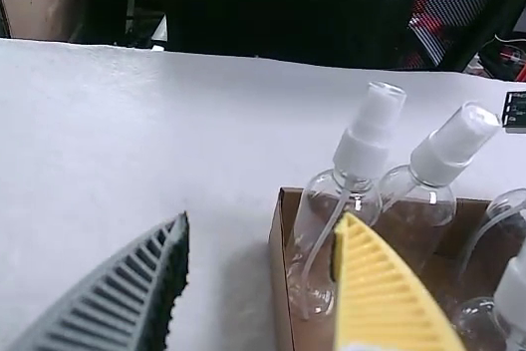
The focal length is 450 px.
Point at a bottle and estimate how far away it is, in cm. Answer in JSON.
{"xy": [345, 188], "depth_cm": 21.9}
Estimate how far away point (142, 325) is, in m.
0.086
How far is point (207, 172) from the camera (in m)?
0.381
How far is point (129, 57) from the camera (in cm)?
51.5
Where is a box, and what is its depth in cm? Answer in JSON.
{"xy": [305, 341], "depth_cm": 27.2}
